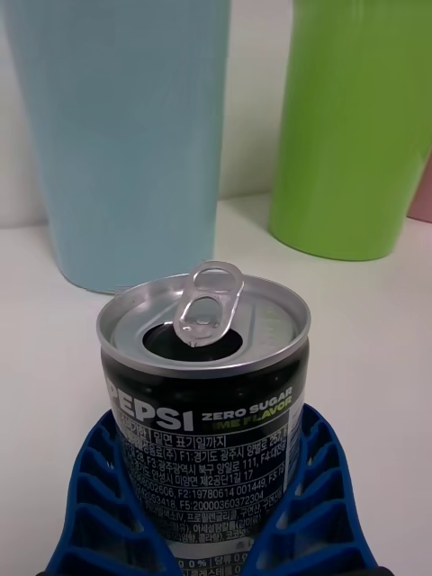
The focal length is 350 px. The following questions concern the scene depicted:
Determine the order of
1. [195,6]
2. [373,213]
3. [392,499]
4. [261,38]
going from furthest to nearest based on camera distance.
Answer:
[261,38], [373,213], [195,6], [392,499]

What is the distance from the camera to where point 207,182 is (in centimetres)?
28.4

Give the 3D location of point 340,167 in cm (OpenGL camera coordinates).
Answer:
(11.7, 11.3, -32.7)

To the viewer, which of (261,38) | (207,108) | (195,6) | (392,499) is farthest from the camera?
(261,38)

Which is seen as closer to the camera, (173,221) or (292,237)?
(173,221)

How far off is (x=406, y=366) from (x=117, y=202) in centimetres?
22.8

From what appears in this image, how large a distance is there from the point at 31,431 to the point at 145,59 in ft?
0.71

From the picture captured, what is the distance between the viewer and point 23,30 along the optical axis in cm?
20.5

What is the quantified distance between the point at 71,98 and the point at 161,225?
100mm

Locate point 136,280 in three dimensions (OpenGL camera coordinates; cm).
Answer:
(-6.4, 0.8, -28.9)

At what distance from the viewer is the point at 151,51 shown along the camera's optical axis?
20.6 centimetres

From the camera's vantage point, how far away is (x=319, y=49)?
0.973 feet

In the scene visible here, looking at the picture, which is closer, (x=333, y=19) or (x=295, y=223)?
(x=333, y=19)

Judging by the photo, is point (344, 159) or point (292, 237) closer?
point (344, 159)

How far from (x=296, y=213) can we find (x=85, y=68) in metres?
0.24

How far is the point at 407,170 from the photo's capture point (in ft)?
1.08

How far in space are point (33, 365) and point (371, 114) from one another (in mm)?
325

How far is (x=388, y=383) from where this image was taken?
219 millimetres

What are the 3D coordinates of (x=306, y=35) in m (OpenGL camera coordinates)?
(0.080, 0.221, -0.304)

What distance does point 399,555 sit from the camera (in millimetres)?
138

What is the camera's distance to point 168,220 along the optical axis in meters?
0.27

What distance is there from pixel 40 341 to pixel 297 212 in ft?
0.89

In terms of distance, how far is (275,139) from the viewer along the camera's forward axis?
505 mm
